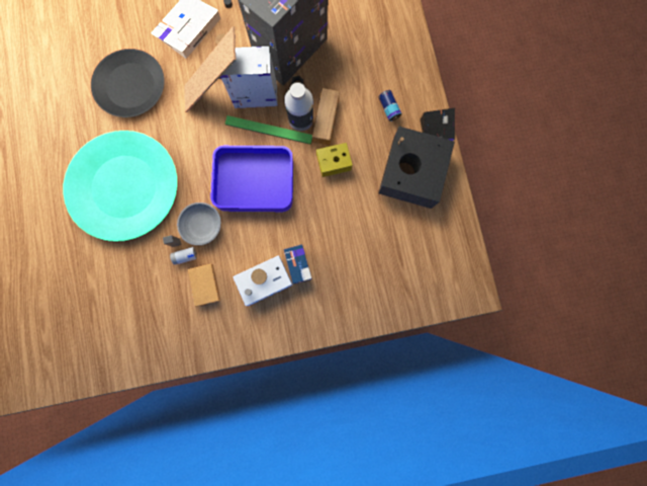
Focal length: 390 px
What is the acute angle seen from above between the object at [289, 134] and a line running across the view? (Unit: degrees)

13°

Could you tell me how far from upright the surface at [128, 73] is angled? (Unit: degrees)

90°

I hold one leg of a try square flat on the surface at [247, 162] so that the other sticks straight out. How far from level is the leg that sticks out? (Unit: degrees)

90°

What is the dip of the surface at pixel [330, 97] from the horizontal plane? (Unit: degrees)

0°

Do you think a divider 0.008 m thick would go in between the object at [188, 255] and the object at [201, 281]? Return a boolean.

true

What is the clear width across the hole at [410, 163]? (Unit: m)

0.048 m

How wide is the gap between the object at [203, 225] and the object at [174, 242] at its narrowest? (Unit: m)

0.008 m

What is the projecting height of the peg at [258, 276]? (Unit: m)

0.008 m

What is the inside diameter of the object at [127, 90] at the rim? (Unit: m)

0.165 m

